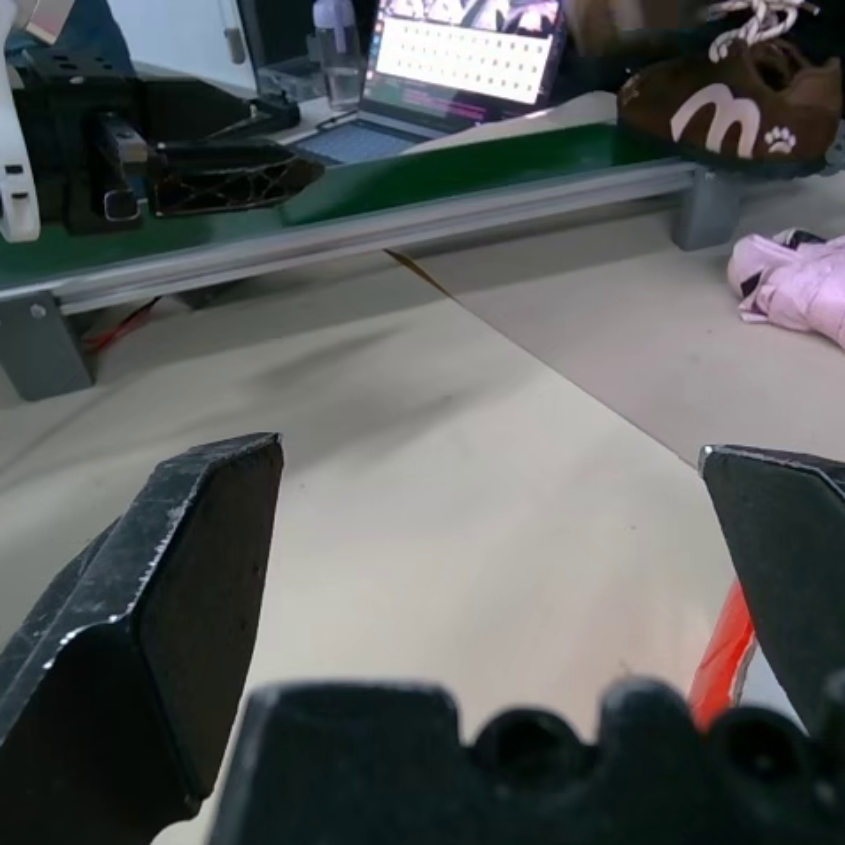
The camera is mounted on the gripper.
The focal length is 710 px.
I'm curious how wide the brown shoe at 757,110 is. Answer in a sentence.
=> The true width of the brown shoe at 757,110 is 6.7 centimeters.
Give an estimate of the overall length of the brown shoe at 757,110. Answer in a sentence.
=> Measured along its longest side, the brown shoe at 757,110 is about 13.3 centimeters.
